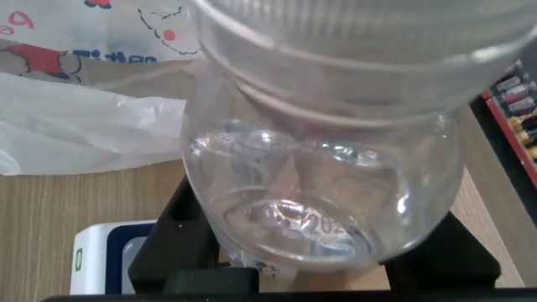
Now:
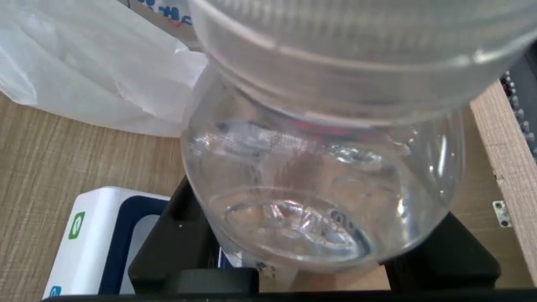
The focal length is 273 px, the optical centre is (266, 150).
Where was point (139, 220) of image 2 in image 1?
[126, 243]
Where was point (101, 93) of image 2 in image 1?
[73, 147]
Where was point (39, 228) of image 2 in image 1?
[51, 269]
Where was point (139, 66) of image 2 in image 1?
[94, 121]
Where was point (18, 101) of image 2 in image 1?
[7, 173]
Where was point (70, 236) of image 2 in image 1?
[76, 269]
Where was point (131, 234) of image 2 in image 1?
[121, 257]
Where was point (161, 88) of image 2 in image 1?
[119, 132]
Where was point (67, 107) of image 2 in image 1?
[48, 167]
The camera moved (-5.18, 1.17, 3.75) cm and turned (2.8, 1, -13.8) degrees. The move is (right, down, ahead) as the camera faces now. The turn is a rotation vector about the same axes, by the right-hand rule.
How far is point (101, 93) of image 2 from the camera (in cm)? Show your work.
In image 1: (73, 147)
Lens distortion: small
With the camera's turn undone = (73, 147) rotated by (-2.8, -1, 13.8) degrees = (71, 113)
Shift in x = 71 - 101 = -30 px
Pixels from centre = 71 - 266 = -195 px
Depth = (focal length * move right - pixels from centre * move ahead) / shift = (273 * (-5.18) - (-195) * 3.75) / (-30) = (-1414.14 - (-731.25)) / (-30) = -682.89 / (-30) = 22.8 cm
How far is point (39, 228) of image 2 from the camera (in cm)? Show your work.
In image 1: (51, 269)
Lens distortion: small
With the camera's turn undone = (51, 269) rotated by (-2.8, -1, 13.8) degrees = (14, 229)
Shift in x = 14 - 39 = -25 px
Pixels from centre = 14 - 266 = -252 px
Depth = (focal length * move right - pixels from centre * move ahead) / shift = (273 * (-5.18) - (-252) * 3.75) / (-25) = (-1414.14 - (-945)) / (-25) = -469.14 / (-25) = 18.8 cm
